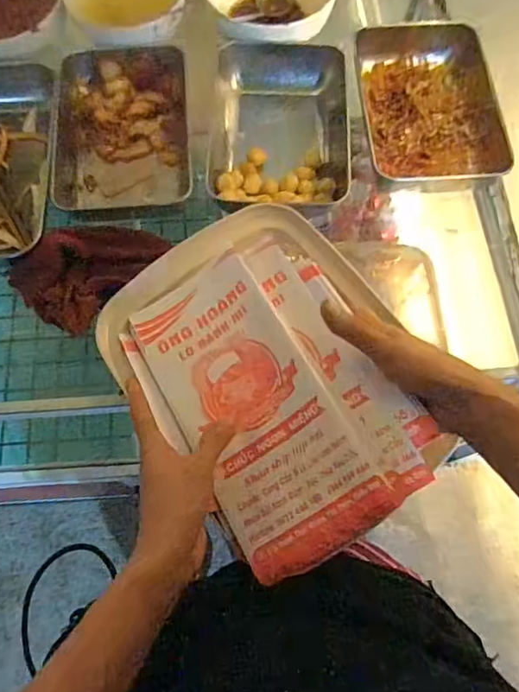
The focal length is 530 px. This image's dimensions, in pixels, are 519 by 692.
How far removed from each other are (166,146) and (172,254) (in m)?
0.171

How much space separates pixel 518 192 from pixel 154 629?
2.396ft

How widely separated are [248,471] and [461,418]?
16.6 cm

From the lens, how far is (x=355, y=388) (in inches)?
16.44

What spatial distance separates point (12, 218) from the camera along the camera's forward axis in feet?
1.851

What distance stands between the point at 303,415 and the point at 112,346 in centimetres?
18.4

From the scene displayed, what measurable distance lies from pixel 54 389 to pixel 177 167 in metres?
0.404

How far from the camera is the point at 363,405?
0.411 m

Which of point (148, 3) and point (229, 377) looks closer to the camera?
point (229, 377)

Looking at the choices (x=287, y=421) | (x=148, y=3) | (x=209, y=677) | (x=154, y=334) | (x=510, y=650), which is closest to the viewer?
(x=209, y=677)

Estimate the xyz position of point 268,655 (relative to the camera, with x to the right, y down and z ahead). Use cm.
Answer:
(0.6, 21.6, 37.6)

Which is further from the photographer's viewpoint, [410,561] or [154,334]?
[410,561]

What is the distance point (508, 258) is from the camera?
0.567m

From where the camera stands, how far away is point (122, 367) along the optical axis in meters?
0.464

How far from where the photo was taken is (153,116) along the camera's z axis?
60.5 cm

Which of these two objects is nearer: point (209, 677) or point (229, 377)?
point (209, 677)

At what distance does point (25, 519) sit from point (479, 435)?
1164 mm

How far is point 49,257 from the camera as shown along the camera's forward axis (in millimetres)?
515

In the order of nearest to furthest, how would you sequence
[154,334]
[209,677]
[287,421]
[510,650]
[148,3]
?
[209,677]
[287,421]
[154,334]
[148,3]
[510,650]

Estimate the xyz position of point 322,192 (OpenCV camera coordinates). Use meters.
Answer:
(0.066, -0.163, 0.560)

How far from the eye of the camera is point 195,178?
0.547m

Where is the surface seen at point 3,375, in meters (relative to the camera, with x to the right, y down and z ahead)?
(-0.405, 0.046, 0.818)

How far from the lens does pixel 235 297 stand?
0.465 meters
